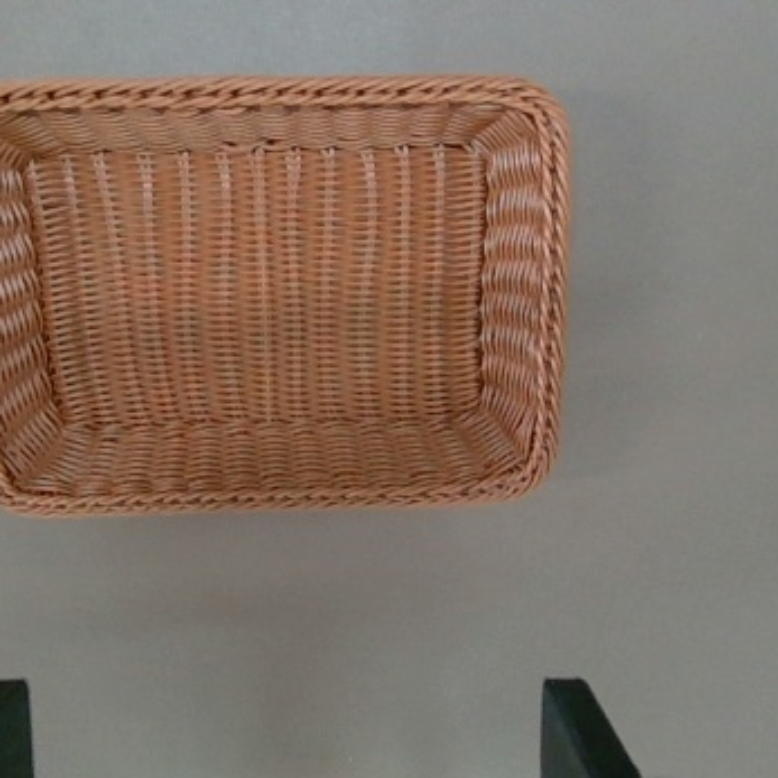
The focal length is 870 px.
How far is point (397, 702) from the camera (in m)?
0.630
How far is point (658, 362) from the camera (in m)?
0.567
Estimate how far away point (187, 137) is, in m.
0.494
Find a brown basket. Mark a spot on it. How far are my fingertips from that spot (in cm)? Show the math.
Where the fingertips would meet: at (288, 699), depth ~ 16.4 cm
Brown basket: at (247, 93), depth ~ 45.4 cm
Ahead = object depth - fingertip depth = 45.4 - 16.4 = 29.0 cm
Right of the fingertips ~ -4.0 cm
Down from the fingertips ~ -20.8 cm
Straight-line distance = sqrt(ahead**2 + right**2 + down**2) = sqrt(29.0**2 + (-4.0)**2 + (-20.8)**2) = 35.9 cm
